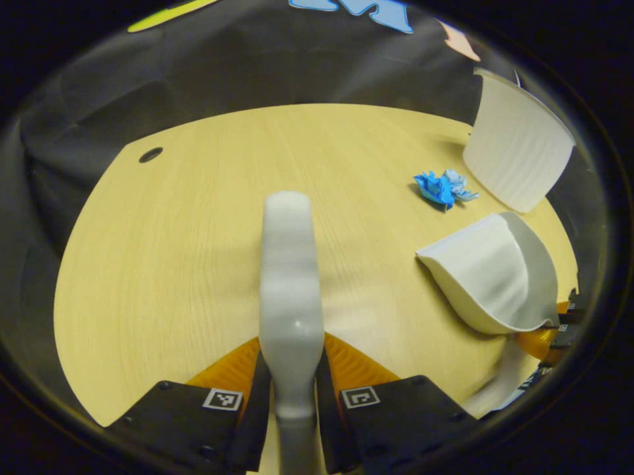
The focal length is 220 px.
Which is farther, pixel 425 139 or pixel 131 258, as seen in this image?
pixel 425 139

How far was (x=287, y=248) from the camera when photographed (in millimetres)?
132

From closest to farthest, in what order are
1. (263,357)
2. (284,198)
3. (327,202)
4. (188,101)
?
(263,357), (284,198), (327,202), (188,101)

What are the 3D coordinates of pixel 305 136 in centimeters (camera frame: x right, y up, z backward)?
(-1.5, 20.1, -33.1)

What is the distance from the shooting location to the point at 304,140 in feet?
1.06

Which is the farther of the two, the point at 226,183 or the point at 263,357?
the point at 226,183

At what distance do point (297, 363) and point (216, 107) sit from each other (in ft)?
1.89

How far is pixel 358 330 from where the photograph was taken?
16.3cm

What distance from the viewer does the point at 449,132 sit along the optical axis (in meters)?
0.43

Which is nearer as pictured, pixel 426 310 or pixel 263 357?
pixel 263 357

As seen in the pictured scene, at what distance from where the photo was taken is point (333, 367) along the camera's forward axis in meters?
0.09

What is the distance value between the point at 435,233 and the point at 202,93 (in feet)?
1.84

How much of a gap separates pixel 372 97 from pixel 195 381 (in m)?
0.69

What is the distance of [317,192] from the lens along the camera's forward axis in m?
0.25

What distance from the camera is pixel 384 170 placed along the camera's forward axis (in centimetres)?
28.8

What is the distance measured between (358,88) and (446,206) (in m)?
0.44

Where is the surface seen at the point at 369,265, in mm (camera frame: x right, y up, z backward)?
(52, -31, -200)

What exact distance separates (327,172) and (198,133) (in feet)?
1.02

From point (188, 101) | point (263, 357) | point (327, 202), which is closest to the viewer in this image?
point (263, 357)

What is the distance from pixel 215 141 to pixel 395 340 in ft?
1.41

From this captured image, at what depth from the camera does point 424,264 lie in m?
0.20

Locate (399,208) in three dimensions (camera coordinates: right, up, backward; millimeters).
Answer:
(103, 40, -247)

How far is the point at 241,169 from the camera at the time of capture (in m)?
0.27
